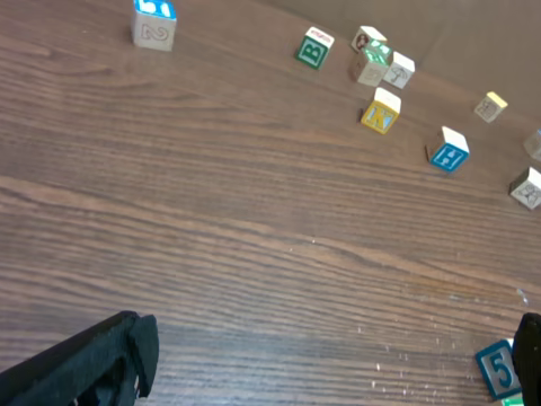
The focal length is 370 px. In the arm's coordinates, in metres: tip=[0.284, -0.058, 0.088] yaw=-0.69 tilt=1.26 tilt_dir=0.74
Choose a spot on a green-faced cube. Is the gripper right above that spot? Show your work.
Green-faced cube: at (313, 50)
Spot straight below the gripper: below the picture
Error right in the picture ≈ 0.023 m
Error up in the picture ≈ 0.362 m
Picture right, in the arm's axes = (cos(yaw), sin(yaw)) = (cos(-0.69), sin(-0.69)) = (0.771, -0.637)
Picture up, in the arm's axes = (-sin(yaw), cos(yaw)) = (0.637, 0.771)
Move = error right × picture right + error up × picture up = 0.023 × (0.771, -0.637) + 0.362 × (0.637, 0.771) = (0.248, 0.264) m
Target = tip + move = (0.284, -0.058) + (0.248, 0.264) = (0.532, 0.206) m
Distance to move = √(0.248² + 0.264²) = 0.362 m
Lined up (within 0.02 m)? 0.362 ≥ 0.02, so no
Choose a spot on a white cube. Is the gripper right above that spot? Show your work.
White cube: at (153, 24)
Spot straight below the gripper: below the picture
Error right in the picture ≈ -0.120 m
Error up in the picture ≈ 0.272 m
Picture right, in the arm's axes = (cos(yaw), sin(yaw)) = (cos(-0.69), sin(-0.69)) = (0.771, -0.637)
Picture up, in the arm's axes = (-sin(yaw), cos(yaw)) = (0.637, 0.771)
Move = error right × picture right + error up × picture up = -0.120 × (0.771, -0.637) + 0.272 × (0.637, 0.771) = (0.081, 0.286) m
Target = tip + move = (0.284, -0.058) + (0.081, 0.286) = (0.365, 0.228) m
Distance to move = √(0.081² + 0.286²) = 0.297 m
Lined up (within 0.02 m)? 0.297 ≥ 0.02, so no
